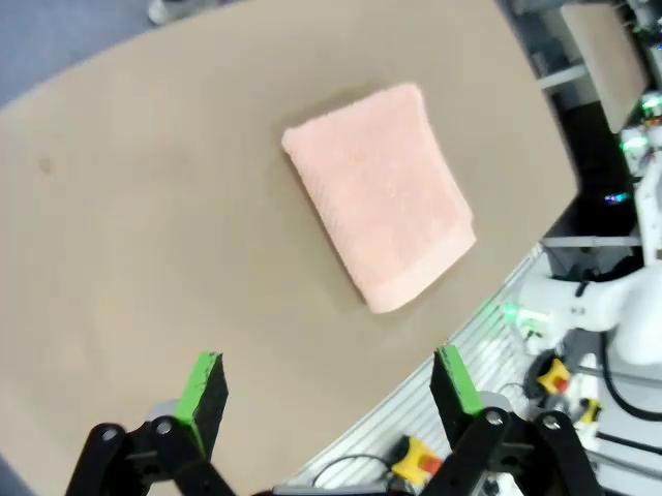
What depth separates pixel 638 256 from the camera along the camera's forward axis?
1632 mm

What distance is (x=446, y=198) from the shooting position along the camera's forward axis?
497mm

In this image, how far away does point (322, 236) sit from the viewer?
478mm

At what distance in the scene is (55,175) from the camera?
12.93 inches

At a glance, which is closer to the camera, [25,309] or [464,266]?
[25,309]

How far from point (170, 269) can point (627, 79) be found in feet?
7.518

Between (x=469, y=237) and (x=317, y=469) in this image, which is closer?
(x=469, y=237)

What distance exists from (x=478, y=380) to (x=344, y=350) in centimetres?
49.6

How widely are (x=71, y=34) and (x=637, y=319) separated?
1.912m

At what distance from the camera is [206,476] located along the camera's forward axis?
78 millimetres

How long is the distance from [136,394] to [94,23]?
1407 millimetres

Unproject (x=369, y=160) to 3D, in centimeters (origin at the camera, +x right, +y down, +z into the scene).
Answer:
(4.8, -11.2, 43.9)

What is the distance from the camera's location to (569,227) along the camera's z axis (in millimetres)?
2268

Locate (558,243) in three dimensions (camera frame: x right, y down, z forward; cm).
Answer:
(145.0, -6.6, 208.2)

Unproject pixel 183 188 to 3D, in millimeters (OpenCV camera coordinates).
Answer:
(-165, -74, 399)

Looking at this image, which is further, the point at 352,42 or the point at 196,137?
the point at 352,42

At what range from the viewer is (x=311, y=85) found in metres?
0.473

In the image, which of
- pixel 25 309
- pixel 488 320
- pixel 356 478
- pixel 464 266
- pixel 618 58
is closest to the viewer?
pixel 25 309

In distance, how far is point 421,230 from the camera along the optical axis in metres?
0.475

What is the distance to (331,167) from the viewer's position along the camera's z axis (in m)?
0.418

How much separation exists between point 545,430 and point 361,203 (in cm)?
36.6

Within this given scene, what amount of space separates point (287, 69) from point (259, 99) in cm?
6.3

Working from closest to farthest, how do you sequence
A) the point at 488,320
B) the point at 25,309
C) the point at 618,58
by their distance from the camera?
the point at 25,309 < the point at 488,320 < the point at 618,58
